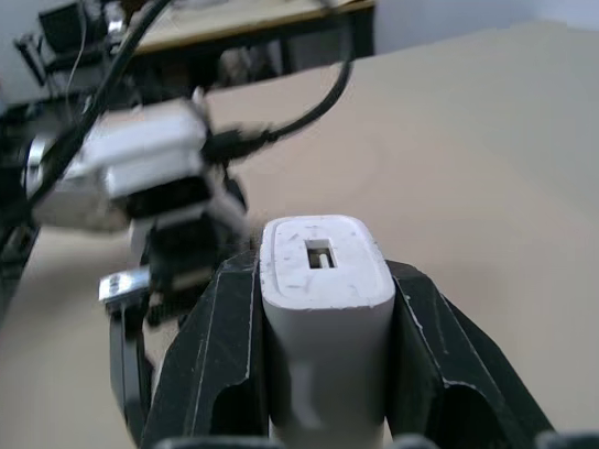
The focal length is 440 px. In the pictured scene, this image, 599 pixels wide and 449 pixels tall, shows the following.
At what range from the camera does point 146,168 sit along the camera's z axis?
0.176 meters

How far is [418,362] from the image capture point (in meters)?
0.063

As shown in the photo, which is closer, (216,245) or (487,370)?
(487,370)

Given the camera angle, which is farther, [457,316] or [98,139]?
[98,139]

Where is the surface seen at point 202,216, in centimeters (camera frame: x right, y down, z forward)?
(-5.0, -0.4, 22.3)

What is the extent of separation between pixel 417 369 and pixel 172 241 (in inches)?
6.69

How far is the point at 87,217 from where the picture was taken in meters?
0.281

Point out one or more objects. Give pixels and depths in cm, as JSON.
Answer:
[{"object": "charger", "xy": [323, 293], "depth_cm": 6.9}]

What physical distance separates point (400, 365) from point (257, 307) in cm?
2.4

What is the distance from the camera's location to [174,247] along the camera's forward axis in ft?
0.693

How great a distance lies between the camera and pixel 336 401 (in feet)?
0.241

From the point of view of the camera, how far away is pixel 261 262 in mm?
77

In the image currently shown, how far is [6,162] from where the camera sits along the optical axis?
0.850 feet

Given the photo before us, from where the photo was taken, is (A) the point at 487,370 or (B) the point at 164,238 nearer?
(A) the point at 487,370

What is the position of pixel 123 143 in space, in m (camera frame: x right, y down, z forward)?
(-0.071, -0.033, 0.172)

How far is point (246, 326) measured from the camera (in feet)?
0.210

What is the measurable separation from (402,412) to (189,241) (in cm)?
16.3

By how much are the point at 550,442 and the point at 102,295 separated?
7.79 inches
